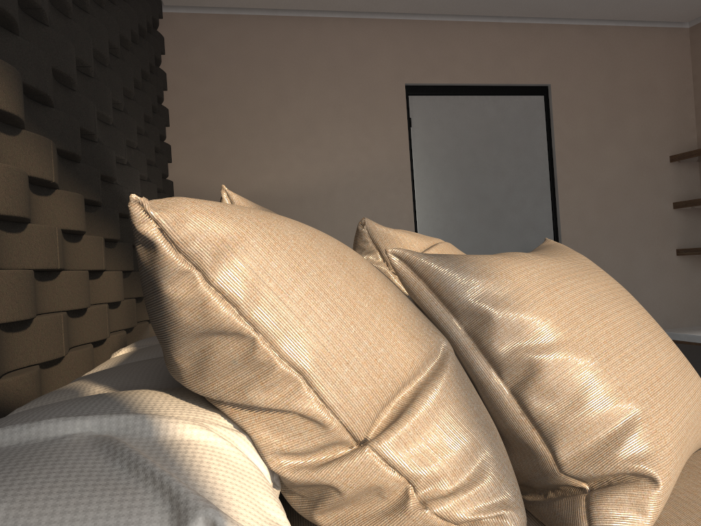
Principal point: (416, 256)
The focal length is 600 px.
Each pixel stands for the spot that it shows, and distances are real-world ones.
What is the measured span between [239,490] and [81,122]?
4.90 ft

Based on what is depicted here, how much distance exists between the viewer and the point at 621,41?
4157mm

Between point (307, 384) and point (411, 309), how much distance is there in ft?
0.60

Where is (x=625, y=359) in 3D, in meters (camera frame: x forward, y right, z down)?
(0.79, 0.27, 0.13)

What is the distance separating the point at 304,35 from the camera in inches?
144

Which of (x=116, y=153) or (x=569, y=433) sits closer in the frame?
(x=569, y=433)

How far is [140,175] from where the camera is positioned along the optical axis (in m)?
2.50

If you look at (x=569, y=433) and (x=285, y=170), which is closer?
(x=569, y=433)

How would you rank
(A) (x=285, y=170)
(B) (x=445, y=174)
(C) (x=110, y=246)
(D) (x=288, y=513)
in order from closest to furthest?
(D) (x=288, y=513), (C) (x=110, y=246), (A) (x=285, y=170), (B) (x=445, y=174)

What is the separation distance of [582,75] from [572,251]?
3364 millimetres

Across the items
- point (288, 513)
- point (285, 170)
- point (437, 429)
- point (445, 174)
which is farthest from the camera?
point (445, 174)

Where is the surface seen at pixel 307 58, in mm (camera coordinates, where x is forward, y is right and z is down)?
(3660, -661, -1206)

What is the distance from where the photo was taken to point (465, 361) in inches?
31.3

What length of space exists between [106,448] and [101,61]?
71.9 inches

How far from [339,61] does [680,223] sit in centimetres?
258

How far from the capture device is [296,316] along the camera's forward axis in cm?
65

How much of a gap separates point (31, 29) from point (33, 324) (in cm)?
70

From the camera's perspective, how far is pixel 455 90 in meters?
3.92

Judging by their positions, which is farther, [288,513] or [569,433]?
[288,513]

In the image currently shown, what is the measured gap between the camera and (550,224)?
4.06 metres

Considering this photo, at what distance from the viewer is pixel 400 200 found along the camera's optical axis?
3.77 meters

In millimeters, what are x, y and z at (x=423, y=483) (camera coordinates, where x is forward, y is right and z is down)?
(674, 7, 254)

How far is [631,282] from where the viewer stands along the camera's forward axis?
13.5 feet
